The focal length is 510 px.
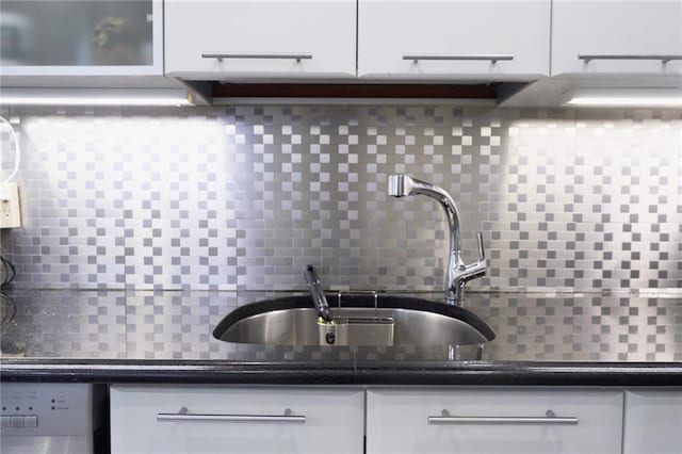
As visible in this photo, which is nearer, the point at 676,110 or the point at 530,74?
the point at 530,74

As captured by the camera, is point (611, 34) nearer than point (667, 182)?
Yes

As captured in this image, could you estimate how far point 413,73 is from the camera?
1181 millimetres

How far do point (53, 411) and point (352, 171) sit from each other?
0.97 meters

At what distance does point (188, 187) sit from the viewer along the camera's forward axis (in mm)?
1553

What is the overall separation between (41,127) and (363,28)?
1042 mm

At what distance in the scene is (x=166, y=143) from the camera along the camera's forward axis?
5.07 feet

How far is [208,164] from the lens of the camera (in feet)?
5.08

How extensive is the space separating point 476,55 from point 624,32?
1.12 feet

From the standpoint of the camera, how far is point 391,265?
1.57 metres

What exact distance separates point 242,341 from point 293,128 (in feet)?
2.10

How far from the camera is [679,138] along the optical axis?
1.53 m

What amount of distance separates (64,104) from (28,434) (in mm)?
954

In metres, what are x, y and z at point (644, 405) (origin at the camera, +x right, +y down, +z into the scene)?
(0.56, 0.33, 0.95)

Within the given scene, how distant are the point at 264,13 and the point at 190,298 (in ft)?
2.63

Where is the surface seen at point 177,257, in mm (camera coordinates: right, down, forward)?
(-501, 93, 1571)

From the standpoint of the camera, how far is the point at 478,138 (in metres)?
1.54

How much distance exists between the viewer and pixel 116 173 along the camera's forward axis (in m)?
1.55

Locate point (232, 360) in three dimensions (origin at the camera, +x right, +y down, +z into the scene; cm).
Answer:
(-20, 24, 94)

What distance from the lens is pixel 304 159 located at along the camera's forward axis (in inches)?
61.0
